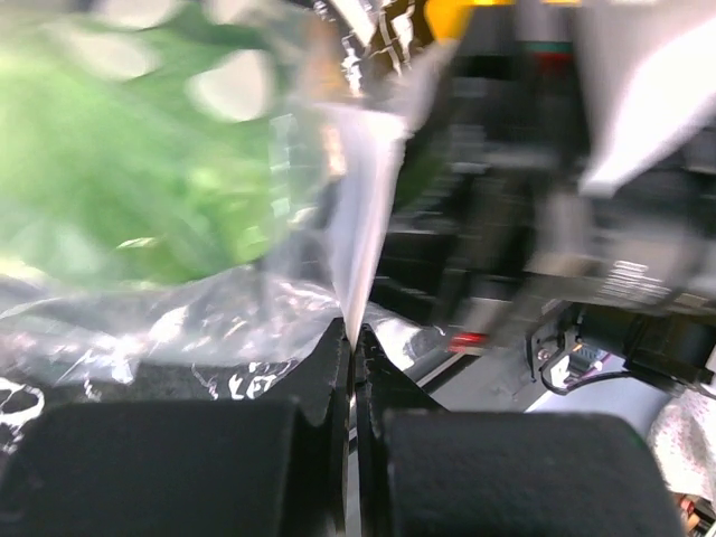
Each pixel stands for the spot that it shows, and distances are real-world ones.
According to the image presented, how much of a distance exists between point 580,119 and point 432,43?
0.241 metres

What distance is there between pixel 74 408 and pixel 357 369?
0.069 metres

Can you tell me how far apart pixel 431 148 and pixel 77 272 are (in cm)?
18.6

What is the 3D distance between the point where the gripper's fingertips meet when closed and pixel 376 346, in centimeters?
3.6

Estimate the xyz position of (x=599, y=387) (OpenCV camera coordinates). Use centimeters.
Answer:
(33.5, 16.1, 60.6)

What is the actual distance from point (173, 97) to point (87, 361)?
14.7cm

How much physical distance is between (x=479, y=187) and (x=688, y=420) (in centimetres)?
86.5

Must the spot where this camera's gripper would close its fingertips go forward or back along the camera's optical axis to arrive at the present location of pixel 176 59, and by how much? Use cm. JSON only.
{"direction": "forward", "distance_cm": 4.9}

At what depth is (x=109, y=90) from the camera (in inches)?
7.39

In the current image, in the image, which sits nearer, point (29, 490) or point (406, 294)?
point (29, 490)

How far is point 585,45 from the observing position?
97mm

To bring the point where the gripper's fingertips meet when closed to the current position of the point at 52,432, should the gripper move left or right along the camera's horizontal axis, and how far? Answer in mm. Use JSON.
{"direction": "left", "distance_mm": 21}

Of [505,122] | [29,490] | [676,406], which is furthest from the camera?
[676,406]

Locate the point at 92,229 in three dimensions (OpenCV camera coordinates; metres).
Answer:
(-0.125, -0.020, 0.202)

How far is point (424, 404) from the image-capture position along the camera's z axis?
0.252 ft

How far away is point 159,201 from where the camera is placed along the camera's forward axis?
20.3 cm

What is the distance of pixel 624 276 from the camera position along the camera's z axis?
0.110m

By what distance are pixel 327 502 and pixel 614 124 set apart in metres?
0.087

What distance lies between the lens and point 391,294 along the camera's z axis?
0.538ft

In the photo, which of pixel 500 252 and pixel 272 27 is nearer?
pixel 500 252

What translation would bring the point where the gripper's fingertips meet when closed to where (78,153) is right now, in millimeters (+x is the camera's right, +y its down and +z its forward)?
(-122, -72, 41)

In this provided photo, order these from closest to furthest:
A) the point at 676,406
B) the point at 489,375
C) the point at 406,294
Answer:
the point at 406,294
the point at 489,375
the point at 676,406

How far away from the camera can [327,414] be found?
0.221ft

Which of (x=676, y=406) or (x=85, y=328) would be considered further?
(x=676, y=406)

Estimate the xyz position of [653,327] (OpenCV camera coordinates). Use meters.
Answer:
(0.287, 0.053, 0.421)

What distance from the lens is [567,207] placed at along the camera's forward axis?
93mm

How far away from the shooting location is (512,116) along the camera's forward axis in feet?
0.310
